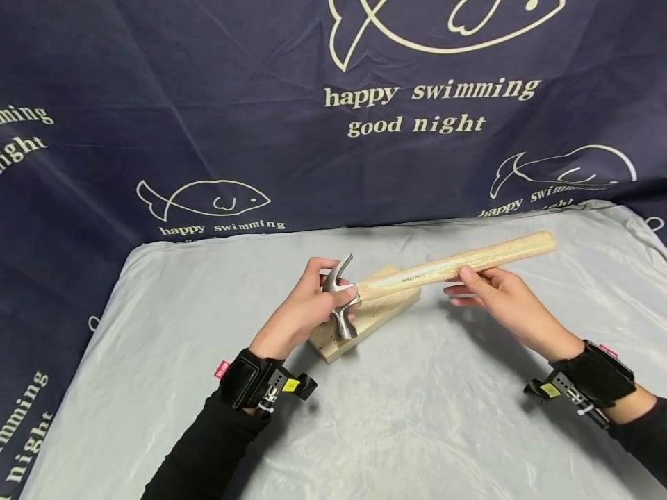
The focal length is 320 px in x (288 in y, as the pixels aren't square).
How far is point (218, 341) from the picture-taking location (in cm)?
55.4

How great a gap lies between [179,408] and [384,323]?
1.119ft

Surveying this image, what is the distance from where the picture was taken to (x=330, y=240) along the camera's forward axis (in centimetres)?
68.3

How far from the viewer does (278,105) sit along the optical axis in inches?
16.40

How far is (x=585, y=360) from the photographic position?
335 mm

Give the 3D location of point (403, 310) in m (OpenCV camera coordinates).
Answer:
(0.118, 0.114, 0.543)

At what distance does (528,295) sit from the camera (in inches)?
15.77

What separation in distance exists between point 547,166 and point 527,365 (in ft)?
1.223

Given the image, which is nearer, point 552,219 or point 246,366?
point 246,366

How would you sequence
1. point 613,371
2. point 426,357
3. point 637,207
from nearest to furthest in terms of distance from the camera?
point 613,371
point 426,357
point 637,207

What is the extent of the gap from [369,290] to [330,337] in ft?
0.362

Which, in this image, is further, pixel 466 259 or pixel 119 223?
pixel 119 223

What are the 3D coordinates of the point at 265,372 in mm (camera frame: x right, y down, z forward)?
(-72, 146, 350)

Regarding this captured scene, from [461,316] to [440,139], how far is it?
31.8 centimetres

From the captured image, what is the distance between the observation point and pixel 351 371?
49.8cm

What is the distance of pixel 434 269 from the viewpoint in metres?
0.444

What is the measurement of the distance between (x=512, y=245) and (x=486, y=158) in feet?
0.529

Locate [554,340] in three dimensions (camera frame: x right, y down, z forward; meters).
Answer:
(0.249, 0.113, 0.356)

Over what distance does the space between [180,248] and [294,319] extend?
0.445 meters

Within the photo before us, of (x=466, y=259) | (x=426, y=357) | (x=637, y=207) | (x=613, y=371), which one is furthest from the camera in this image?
(x=637, y=207)

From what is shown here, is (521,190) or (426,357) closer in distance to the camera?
(426,357)

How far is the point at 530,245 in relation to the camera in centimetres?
44.0

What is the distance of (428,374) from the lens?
1.592 feet
